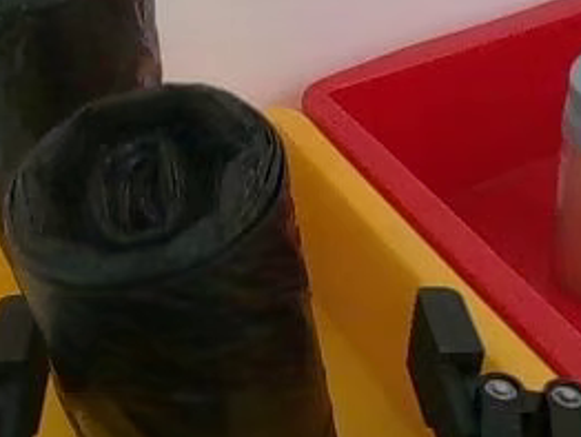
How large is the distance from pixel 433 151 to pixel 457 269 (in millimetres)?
130

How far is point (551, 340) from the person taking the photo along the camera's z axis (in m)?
0.226

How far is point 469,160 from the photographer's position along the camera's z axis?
1.259 feet

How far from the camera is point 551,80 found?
38.6 cm

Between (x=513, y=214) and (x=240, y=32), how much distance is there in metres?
0.138

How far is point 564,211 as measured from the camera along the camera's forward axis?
31.6 cm

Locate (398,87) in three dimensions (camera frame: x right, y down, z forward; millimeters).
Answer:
(42, -52, 356)

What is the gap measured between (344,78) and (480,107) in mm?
64

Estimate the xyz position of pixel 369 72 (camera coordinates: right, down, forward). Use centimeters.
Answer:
(3.1, -5.8, 35.5)

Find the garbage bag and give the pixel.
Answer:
[165, 302]

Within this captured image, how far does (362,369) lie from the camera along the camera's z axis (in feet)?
0.989

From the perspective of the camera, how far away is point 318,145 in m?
0.302

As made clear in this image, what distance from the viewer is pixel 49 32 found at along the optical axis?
190mm

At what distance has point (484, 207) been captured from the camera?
380 mm
